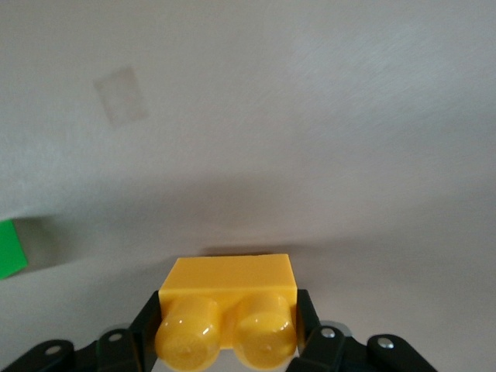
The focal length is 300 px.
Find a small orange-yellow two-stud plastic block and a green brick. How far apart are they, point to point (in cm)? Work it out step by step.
Small orange-yellow two-stud plastic block: at (229, 301), depth ≈ 13.4 cm
Green brick: at (12, 259), depth ≈ 17.1 cm
Offset in the image plane ≈ 12.8 cm
Depth offset = 17.1 - 13.4 = 3.7 cm
Total distance = √(offset in the image plane² + depth offset²) = √(12.8² + 3.7²) = 13.3 cm
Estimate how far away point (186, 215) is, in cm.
18.0
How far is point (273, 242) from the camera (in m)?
0.183
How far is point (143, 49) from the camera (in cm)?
16.5
